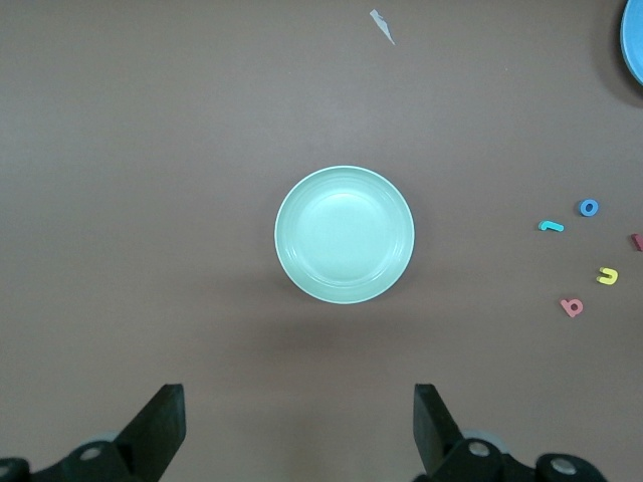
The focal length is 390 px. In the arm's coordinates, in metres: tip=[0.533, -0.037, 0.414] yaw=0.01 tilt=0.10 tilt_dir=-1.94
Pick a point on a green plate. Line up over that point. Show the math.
Green plate: pixel (344, 234)
Spot straight below the gripper: (327, 237)
Offset right in the picture ≈ 0.024 m
Offset up in the picture ≈ 0.005 m
Picture right, in the arm's axes = (cos(yaw), sin(yaw)) = (cos(0.01), sin(0.01)) = (1.000, 0.010)
Picture up, in the arm's axes = (-sin(yaw), cos(yaw)) = (-0.010, 1.000)
Move = offset right · picture right + offset up · picture up = 0.024 · (1.000, 0.010) + 0.005 · (-0.010, 1.000) = (0.024, 0.005) m
Goal = tip + move = (0.533, -0.037) + (0.024, 0.005) = (0.557, -0.032) m
Length of the move = √(0.024² + 0.005²) = 0.025 m
Lined up before the move (within 0.02 m)? 0.025 ≥ 0.02, so no
